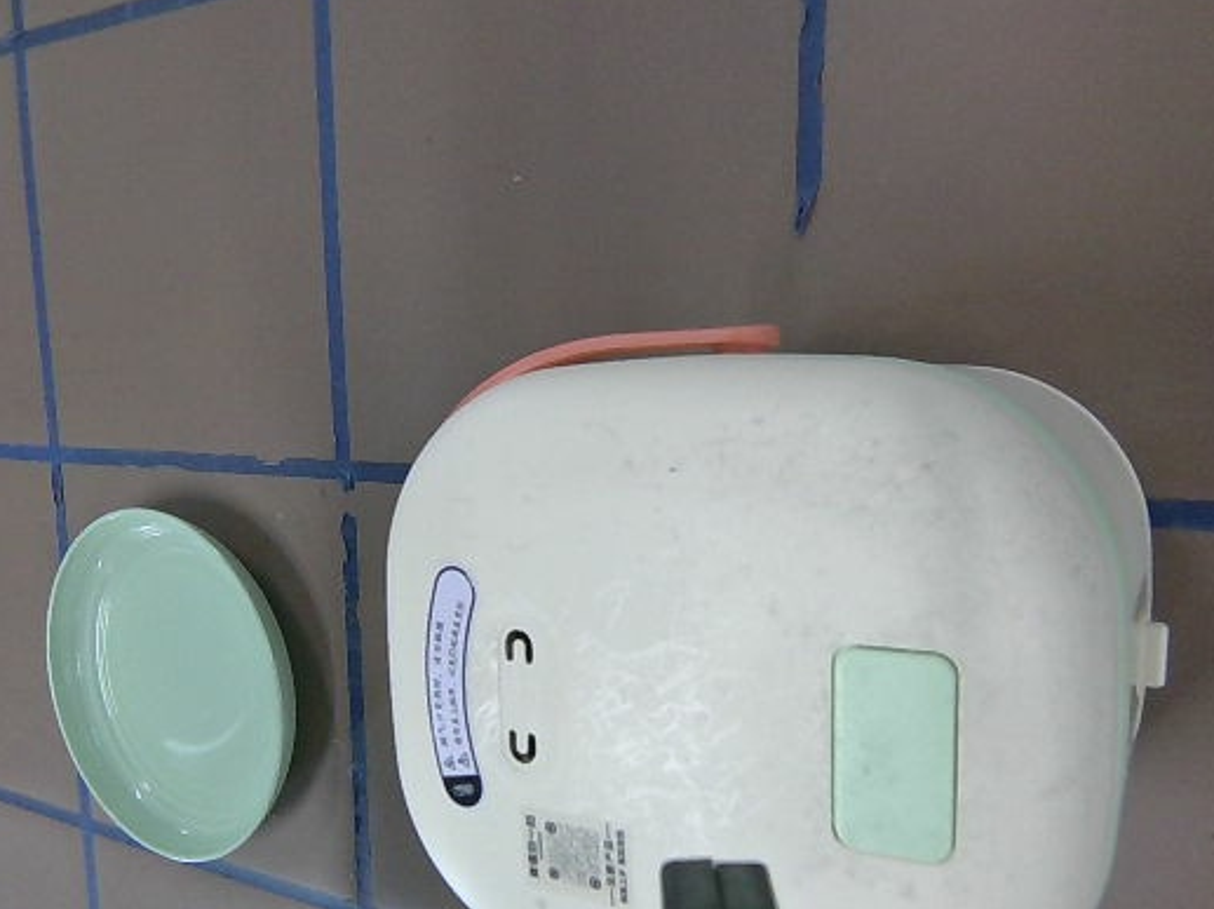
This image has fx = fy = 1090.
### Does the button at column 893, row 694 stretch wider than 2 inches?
no

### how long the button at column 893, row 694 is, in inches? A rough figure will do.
around 2 inches

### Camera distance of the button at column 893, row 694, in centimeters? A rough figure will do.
around 22 centimeters

